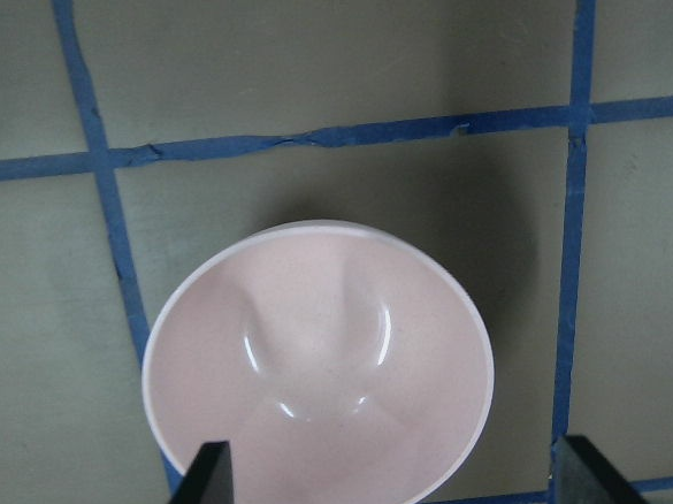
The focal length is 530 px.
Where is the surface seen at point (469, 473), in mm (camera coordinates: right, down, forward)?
(84, 139, 330)

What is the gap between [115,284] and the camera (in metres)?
0.285

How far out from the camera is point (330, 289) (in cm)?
28.2

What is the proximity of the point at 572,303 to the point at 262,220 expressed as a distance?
17.5 centimetres

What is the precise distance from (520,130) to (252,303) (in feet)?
0.533

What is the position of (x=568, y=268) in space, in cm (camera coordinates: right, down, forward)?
(12.5, 0.9, 28.3)

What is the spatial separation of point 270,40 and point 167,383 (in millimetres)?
162

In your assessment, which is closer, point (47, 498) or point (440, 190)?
point (440, 190)

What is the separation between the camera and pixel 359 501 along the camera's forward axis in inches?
10.33

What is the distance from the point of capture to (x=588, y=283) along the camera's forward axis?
285 millimetres

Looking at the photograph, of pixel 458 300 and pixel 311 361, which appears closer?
pixel 458 300

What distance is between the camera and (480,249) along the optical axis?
0.279 meters

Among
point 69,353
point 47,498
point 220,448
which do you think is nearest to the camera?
point 220,448

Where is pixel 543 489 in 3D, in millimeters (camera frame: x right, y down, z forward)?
(132, 152, 334)

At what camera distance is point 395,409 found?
28.7 centimetres

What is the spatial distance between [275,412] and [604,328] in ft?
0.624

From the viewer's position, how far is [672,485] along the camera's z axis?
33.3cm

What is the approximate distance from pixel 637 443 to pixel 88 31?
378 mm

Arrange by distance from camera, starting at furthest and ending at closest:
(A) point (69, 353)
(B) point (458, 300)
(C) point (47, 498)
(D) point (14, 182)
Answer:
1. (C) point (47, 498)
2. (A) point (69, 353)
3. (D) point (14, 182)
4. (B) point (458, 300)

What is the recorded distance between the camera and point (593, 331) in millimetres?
296

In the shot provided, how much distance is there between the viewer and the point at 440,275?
0.683 feet

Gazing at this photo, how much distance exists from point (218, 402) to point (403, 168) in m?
0.150
